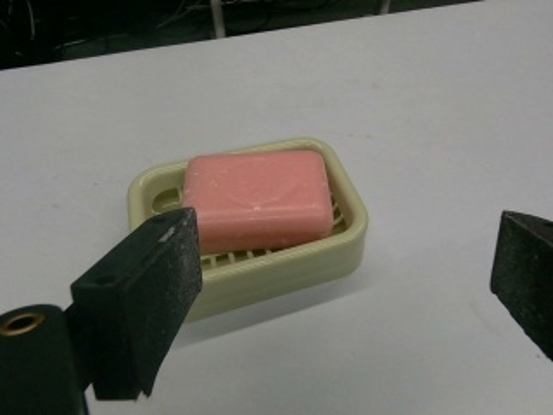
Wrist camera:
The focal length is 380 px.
Question: Distance of the soap dish from the lens?
A) 93mm
B) 48mm
C) 182mm
D) 25mm
Answer: C

Question: What's the actual width across the pink soap bar?
A) 69mm
B) 36mm
Answer: A

Question: For the log: distance between the soap dish at pixel (246, 275) and the pink soap bar at pixel (256, 194)?
A) 75mm
B) 41mm
Answer: B

Question: What's the camera depth reading for the pink soap bar?
A) 65mm
B) 111mm
C) 191mm
Answer: C

